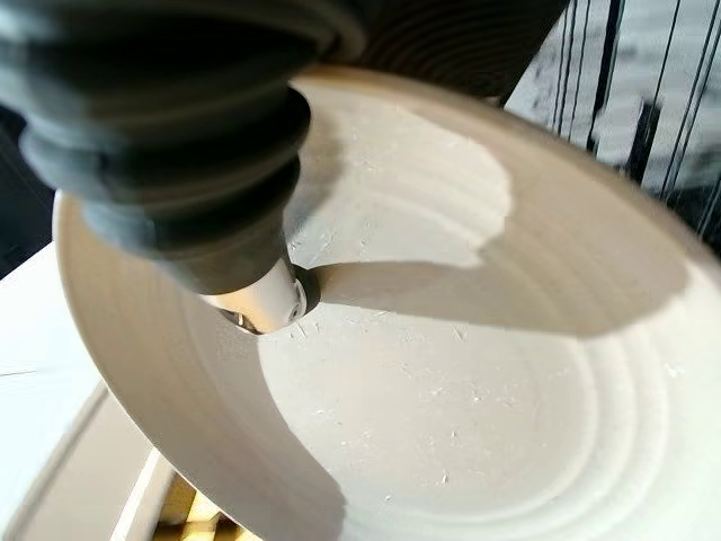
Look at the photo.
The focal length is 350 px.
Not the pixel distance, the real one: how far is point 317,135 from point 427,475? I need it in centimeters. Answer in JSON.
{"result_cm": 12.8}
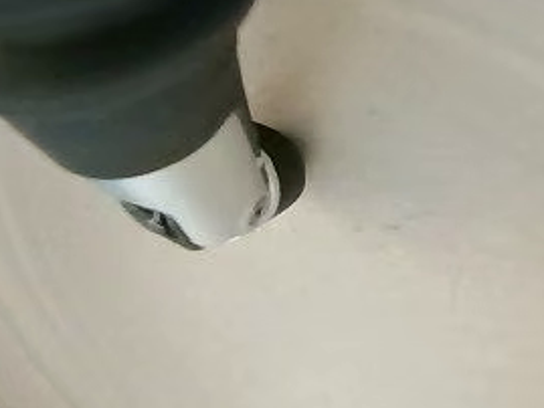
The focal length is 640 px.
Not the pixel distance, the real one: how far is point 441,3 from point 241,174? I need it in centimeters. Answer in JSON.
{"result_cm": 3.7}
